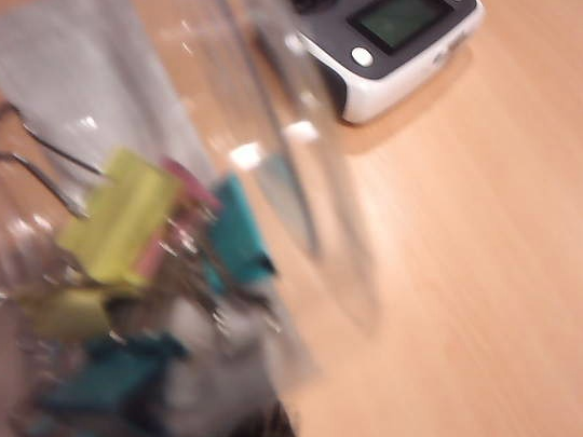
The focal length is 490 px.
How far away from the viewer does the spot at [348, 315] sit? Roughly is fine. 27 cm.
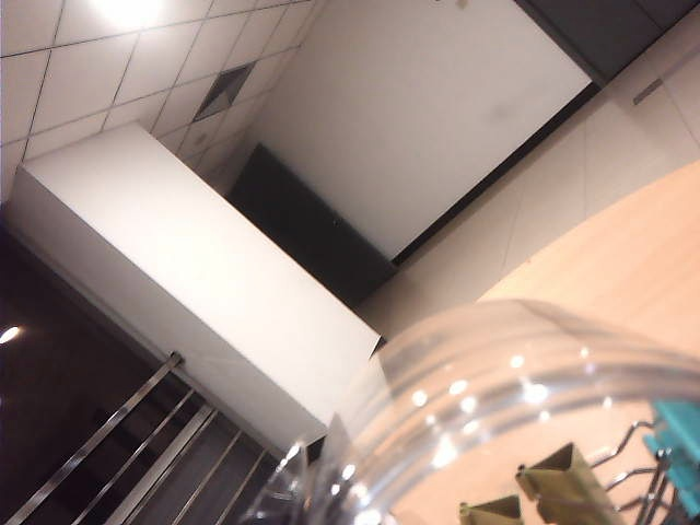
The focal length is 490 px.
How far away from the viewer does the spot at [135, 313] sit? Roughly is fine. 312 cm.
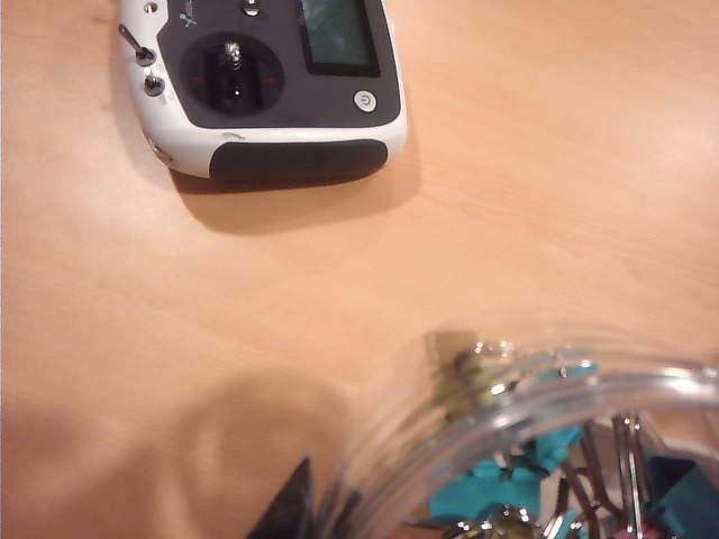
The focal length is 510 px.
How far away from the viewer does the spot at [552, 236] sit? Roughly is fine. 33 cm.
